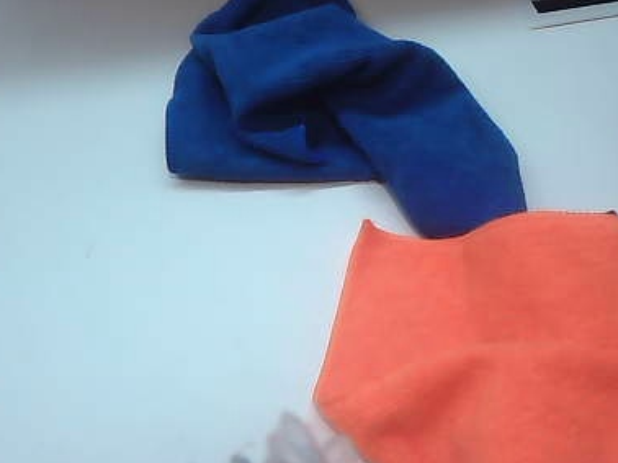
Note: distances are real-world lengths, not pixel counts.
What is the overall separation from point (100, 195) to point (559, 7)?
1.139 ft

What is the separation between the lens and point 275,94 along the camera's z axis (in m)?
0.419

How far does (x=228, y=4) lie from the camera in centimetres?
48.3

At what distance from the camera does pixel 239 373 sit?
37.0 centimetres

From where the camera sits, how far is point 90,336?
14.99 inches

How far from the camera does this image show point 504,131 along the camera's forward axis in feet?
1.518

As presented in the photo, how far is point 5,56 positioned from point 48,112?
0.061 metres

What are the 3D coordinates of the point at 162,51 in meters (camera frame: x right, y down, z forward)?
(-0.098, -0.121, 0.497)

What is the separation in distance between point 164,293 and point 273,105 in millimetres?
123

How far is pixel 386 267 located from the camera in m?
0.396

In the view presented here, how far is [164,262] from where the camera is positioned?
0.405 metres

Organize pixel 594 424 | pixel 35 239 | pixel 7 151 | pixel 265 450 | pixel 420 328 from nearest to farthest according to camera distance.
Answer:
pixel 594 424 → pixel 265 450 → pixel 420 328 → pixel 35 239 → pixel 7 151

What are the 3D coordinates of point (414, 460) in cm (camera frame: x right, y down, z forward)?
(4.6, 10.1, 32.9)

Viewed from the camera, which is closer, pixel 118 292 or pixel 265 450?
pixel 265 450

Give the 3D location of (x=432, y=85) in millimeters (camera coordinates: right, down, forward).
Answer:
(74, -88, 443)

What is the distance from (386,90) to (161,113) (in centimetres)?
14.2

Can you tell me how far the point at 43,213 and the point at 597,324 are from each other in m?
0.297

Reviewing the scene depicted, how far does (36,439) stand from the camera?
35.1cm

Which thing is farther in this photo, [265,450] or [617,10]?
[617,10]

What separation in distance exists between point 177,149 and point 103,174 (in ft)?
0.160

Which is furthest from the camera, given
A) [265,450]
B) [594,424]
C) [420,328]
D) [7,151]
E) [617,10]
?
[617,10]

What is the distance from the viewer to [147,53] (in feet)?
1.631
